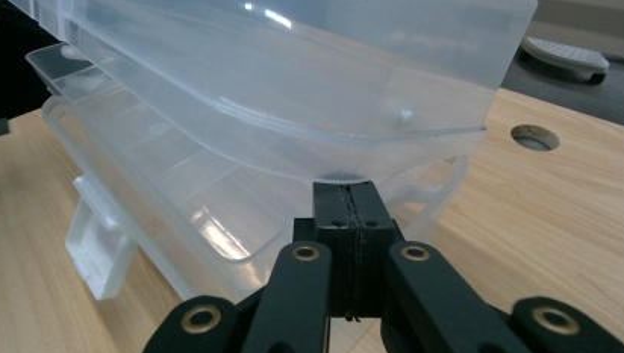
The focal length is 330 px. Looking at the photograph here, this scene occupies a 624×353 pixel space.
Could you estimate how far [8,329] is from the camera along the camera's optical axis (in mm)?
249

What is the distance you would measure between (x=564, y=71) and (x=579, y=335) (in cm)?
204.1

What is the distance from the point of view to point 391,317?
0.07 meters

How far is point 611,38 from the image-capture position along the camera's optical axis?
3.495ft

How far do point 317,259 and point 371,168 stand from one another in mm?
56

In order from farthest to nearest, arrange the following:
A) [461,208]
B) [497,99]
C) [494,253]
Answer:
[497,99]
[461,208]
[494,253]

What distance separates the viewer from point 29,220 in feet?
1.08

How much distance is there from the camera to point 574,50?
5.034 feet

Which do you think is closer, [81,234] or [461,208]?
[81,234]

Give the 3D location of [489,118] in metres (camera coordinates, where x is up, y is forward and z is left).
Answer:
(0.071, 0.404, -0.219)

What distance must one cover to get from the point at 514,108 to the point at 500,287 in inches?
10.54

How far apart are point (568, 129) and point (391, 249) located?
16.70 inches

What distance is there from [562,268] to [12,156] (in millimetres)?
598

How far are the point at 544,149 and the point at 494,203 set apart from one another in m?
0.11

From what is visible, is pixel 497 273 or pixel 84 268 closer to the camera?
pixel 84 268

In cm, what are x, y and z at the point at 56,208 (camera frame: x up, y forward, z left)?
(-3.3, 33.9, 26.5)

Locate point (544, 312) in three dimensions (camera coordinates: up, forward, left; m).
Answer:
(-0.024, 0.056, -0.040)

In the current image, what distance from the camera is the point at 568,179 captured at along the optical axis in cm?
32.6

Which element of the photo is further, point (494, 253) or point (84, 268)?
point (494, 253)

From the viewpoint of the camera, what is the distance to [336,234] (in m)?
0.08

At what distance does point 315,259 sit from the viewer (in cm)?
7.0

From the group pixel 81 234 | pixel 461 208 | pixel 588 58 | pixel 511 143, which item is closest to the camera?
pixel 81 234

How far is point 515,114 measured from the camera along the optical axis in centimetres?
40.9
